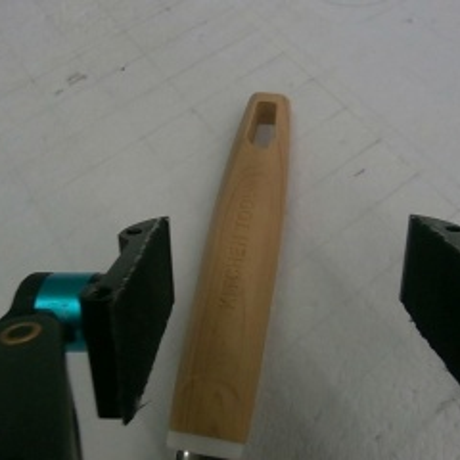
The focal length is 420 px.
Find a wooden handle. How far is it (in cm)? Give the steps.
Location: (242, 267)
Edge pixels: (200, 267), (274, 281)
Span in the image = √((274 - 200)² + (281 - 267)²) = 75 px
Physical span ≈ 2.2 cm
Distance from the camera = focal length × physical span / span in the image = 420 × 2.2 / 75 = 12.3 cm
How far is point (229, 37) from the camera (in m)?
0.186
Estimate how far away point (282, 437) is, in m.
0.118
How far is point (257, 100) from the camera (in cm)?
15.7
